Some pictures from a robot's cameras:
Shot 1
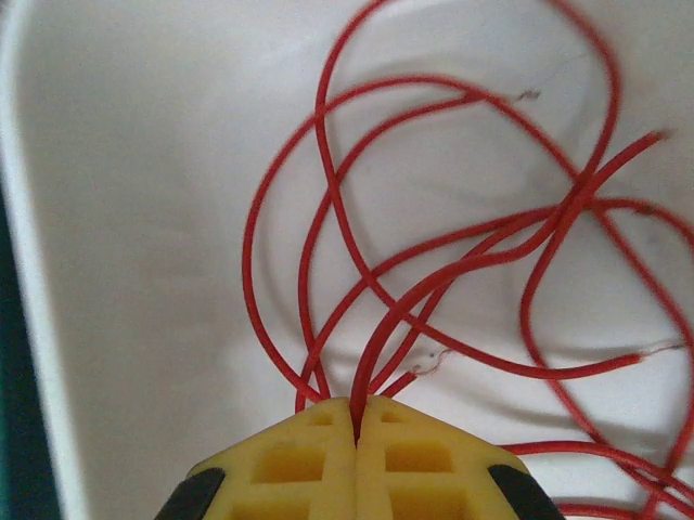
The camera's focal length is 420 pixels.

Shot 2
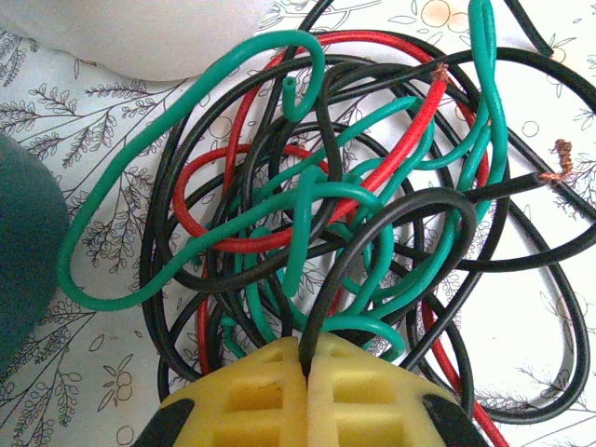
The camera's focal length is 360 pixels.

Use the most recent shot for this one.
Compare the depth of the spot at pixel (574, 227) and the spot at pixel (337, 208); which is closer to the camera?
spot at pixel (337, 208)

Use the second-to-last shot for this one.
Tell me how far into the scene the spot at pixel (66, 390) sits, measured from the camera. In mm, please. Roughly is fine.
88

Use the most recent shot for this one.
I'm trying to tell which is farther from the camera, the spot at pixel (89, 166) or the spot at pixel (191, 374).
spot at pixel (89, 166)

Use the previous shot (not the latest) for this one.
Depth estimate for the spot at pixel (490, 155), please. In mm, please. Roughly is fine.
134

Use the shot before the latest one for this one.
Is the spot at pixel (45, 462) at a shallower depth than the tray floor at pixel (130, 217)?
Yes.

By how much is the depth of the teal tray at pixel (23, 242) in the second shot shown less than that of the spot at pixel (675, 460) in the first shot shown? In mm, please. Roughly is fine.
22

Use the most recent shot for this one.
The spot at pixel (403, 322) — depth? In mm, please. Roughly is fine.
115

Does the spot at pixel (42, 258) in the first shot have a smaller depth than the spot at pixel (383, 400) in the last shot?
No.

